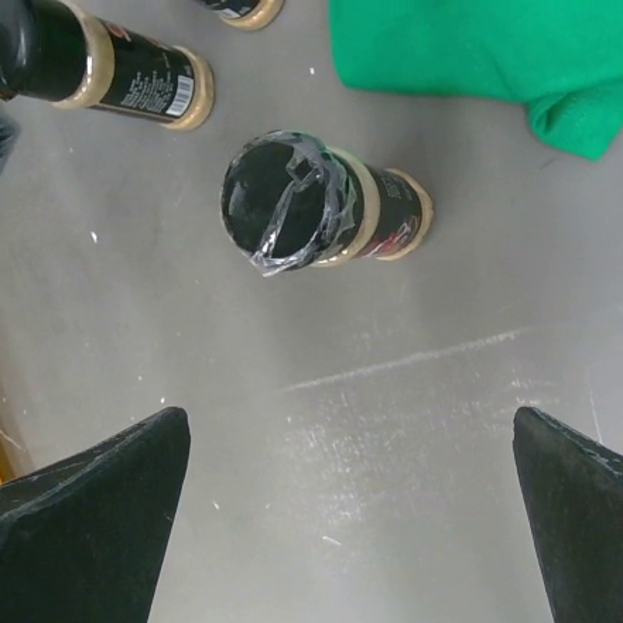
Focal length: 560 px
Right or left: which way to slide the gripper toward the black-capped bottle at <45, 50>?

Hmm, left.

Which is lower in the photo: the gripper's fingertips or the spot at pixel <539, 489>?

In the photo, the spot at pixel <539, 489> appears lower than the gripper's fingertips.

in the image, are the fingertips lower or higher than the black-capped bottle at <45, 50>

In the image, the fingertips appear lower than the black-capped bottle at <45, 50>.

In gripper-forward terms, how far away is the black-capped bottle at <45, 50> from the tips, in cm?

Approx. 12.3 cm.

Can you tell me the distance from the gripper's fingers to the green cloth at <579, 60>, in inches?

My estimate: 6.2 in.

